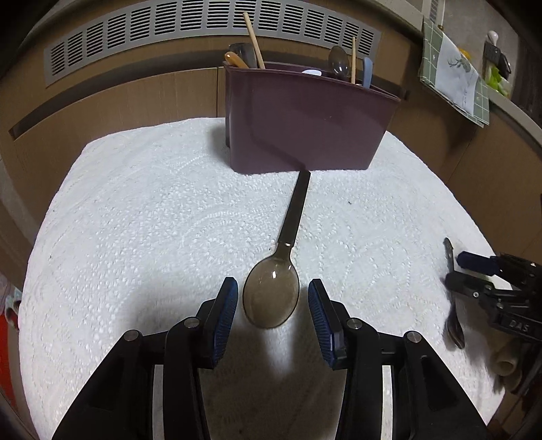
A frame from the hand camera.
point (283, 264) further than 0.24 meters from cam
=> nope
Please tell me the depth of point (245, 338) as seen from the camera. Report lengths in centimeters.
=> roughly 10.7 centimeters
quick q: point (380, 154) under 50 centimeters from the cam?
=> yep
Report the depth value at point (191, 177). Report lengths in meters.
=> roughly 0.189 meters
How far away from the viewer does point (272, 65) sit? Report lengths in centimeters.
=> roughly 17.7 centimeters
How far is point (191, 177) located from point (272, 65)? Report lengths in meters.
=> roughly 0.152 meters
